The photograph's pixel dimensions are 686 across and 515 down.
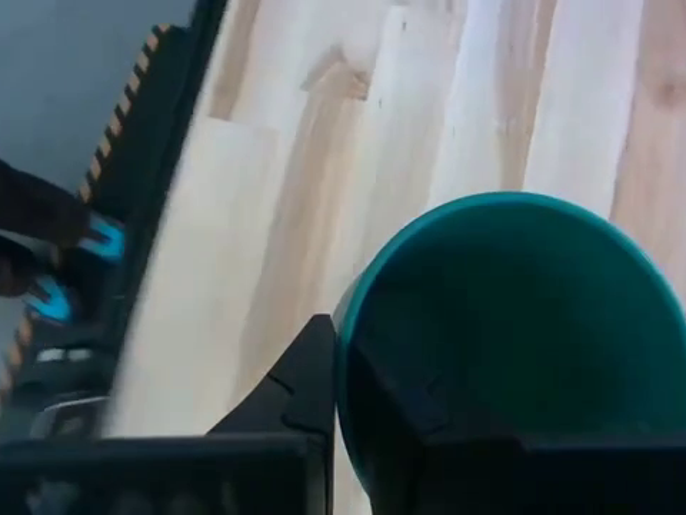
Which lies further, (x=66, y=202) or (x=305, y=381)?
(x=66, y=202)

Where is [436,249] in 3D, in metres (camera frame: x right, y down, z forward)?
(0.026, -0.002, 0.134)

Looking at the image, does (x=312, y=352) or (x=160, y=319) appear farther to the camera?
(x=160, y=319)

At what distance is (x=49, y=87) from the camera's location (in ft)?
3.84

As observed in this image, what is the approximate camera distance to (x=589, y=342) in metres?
0.12

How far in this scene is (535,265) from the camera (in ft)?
0.42

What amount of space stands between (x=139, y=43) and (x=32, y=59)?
0.31 metres

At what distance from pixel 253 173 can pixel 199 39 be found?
0.09 m

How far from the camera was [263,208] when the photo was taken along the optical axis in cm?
25.2

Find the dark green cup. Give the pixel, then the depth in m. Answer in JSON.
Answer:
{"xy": [522, 329], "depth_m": 0.141}

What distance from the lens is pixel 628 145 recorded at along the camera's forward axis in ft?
0.80

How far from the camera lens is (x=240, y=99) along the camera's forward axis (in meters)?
0.27

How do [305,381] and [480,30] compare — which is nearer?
[305,381]

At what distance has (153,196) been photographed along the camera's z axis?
0.26 m

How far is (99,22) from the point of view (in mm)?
1208

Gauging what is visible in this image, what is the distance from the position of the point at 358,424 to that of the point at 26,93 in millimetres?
1455

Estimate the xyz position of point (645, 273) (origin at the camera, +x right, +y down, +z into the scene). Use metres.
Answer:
(0.067, 0.004, 0.108)
